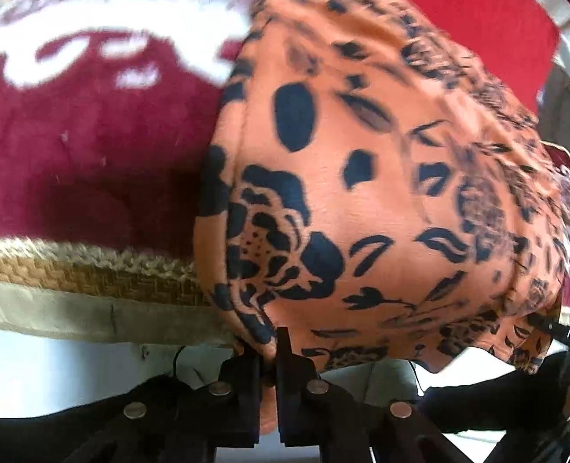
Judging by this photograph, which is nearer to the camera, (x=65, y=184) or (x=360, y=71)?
(x=65, y=184)

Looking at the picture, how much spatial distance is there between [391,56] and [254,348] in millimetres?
170

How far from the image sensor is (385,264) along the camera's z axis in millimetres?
101

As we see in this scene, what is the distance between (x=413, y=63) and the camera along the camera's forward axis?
13.3 cm

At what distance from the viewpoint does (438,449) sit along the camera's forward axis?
0.044 meters

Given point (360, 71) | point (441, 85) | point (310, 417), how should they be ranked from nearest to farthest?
point (310, 417) → point (360, 71) → point (441, 85)

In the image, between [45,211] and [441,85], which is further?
[441,85]

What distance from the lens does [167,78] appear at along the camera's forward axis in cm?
8.5

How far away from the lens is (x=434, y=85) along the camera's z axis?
0.436ft

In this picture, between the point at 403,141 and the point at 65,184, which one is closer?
the point at 65,184

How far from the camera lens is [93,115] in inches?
2.94

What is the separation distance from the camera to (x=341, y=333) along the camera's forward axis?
11.9 centimetres

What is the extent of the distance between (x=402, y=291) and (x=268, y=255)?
63 millimetres

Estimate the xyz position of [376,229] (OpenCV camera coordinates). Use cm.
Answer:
(3.4, -0.1, 9.6)

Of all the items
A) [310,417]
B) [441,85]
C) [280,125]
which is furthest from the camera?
[441,85]

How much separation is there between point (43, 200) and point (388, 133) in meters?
0.138

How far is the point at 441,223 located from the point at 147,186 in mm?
121

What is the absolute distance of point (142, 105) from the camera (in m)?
0.082

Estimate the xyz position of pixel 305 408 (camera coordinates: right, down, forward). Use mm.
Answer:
(7, 50, 65)

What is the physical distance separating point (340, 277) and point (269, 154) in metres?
0.052

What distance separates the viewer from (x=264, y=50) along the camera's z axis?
9.3 cm

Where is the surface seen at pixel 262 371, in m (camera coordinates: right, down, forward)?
(-0.008, 0.051, 0.090)

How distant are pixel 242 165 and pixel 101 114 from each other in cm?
5.9
